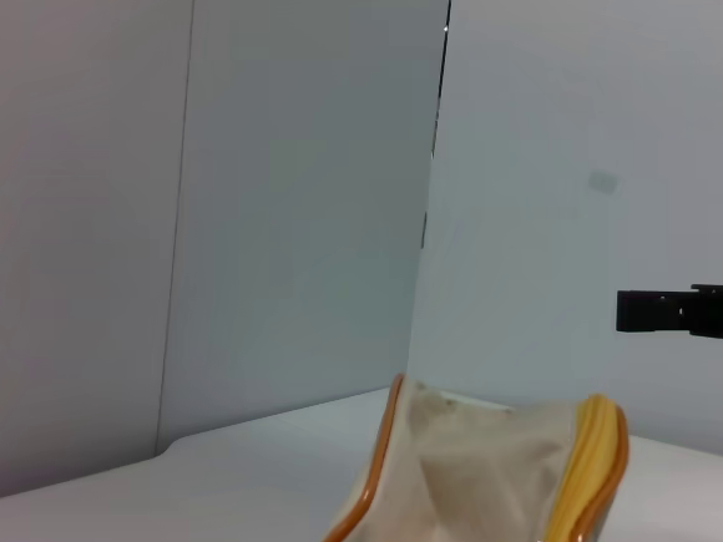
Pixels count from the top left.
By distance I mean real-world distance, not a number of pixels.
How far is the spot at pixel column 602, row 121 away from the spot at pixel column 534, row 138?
roughly 7.6 centimeters
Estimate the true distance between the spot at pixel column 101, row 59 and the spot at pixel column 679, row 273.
About 61.3 centimeters, straight-line.
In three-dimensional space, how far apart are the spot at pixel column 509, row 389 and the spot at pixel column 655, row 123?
They're about 33.6 centimeters apart.
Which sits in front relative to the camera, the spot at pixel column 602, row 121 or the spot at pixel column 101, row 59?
It's the spot at pixel column 101, row 59.
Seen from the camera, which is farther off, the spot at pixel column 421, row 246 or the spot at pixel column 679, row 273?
Farther: the spot at pixel column 421, row 246
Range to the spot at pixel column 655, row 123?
It's about 82.6 centimeters away.
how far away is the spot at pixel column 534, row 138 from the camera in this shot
88.4 centimeters from the camera.
